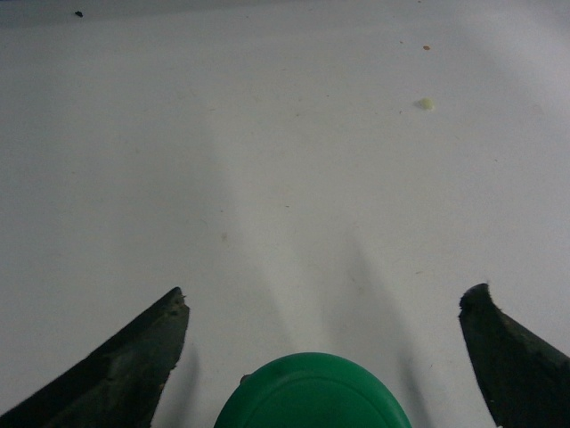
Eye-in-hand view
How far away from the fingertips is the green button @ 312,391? 1.2 in.
